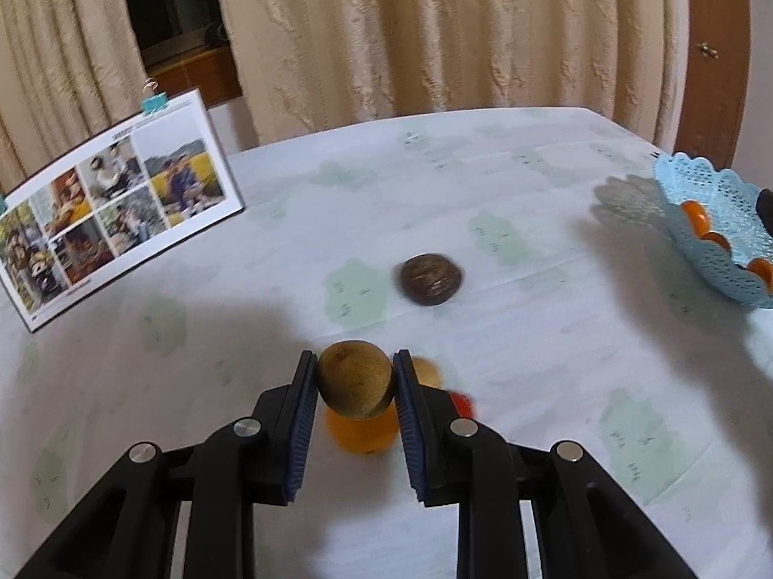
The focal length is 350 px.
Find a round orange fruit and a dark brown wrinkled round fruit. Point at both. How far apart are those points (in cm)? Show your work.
Round orange fruit: at (361, 434), depth ≈ 14.5 cm
Dark brown wrinkled round fruit: at (431, 279), depth ≈ 21.9 cm
Difference in the image plane ≈ 8.1 cm
Depth difference = 21.9 − 14.5 = 7.4 cm
Straight-line distance = √(difference in the image plane² + depth difference²) = √(8.1² + 7.4²) = 11.0 cm
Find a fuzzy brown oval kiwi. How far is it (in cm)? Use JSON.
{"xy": [355, 380], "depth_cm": 10.5}
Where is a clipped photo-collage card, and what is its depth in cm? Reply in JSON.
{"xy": [112, 205], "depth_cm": 28.8}
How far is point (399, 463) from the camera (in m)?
0.154
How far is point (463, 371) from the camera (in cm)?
18.7
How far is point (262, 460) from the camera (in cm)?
6.9
